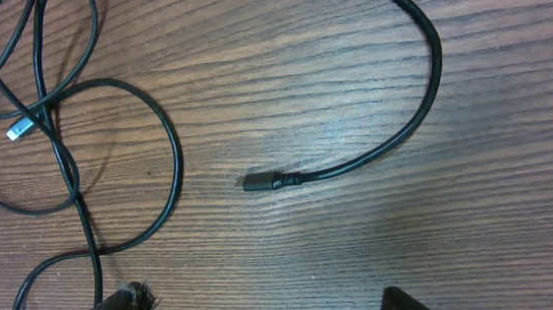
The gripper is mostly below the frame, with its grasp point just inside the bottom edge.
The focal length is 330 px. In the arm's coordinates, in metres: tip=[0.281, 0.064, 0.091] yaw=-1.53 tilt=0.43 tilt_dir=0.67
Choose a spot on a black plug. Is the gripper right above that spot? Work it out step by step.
Black plug: at (258, 183)
Spot straight below the gripper: (316, 227)
Error right in the picture ≈ -0.034 m
Error up in the picture ≈ 0.025 m
Picture right, in the arm's axes = (cos(yaw), sin(yaw)) = (cos(-1.53), sin(-1.53)) = (0.041, -0.999)
Picture up, in the arm's axes = (-sin(yaw), cos(yaw)) = (0.999, 0.041)
Move = error right × picture right + error up × picture up = -0.034 × (0.041, -0.999) + 0.025 × (0.999, 0.041) = (0.024, 0.035) m
New position = tip + move = (0.281, 0.064) + (0.024, 0.035) = (0.305, 0.099) m
Distance to move = √(0.024² + 0.035²) = 0.042 m
Lined up (within 0.02 m)? 0.042 ≥ 0.02, so no
